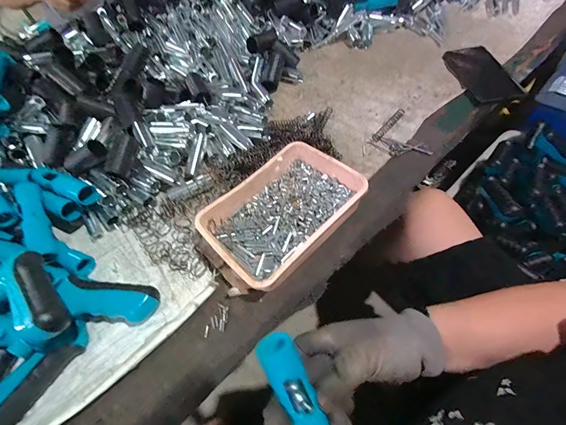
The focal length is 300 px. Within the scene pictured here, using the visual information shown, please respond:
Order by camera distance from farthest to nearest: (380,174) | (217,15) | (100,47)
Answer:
(217,15) > (100,47) > (380,174)

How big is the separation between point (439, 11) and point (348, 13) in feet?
0.700

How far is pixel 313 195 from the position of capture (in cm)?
42.0

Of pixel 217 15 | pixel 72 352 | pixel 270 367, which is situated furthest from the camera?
pixel 217 15

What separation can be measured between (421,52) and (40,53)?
756 mm

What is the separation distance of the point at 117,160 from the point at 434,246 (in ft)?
1.666

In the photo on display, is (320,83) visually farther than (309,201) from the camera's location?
Yes

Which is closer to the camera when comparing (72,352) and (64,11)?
(72,352)

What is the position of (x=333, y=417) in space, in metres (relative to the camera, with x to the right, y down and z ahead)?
(0.041, 0.167, 0.242)

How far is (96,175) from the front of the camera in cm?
46.6

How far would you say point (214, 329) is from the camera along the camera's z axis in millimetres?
339

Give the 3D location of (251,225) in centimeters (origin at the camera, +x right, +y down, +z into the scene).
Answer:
(-4.3, 1.7, 40.6)

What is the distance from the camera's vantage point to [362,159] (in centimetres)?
46.0

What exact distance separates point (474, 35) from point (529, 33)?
0.309 feet

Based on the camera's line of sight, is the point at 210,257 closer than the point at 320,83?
Yes

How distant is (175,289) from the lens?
0.376 meters

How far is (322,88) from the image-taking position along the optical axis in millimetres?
590

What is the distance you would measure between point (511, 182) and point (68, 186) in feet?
2.686

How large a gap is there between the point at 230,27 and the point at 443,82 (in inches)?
18.15

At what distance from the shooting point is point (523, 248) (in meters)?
0.622

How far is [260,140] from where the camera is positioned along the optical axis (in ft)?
1.612

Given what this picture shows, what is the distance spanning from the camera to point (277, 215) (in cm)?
41.3

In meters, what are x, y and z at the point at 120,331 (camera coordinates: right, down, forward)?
(-0.193, 0.141, 0.352)
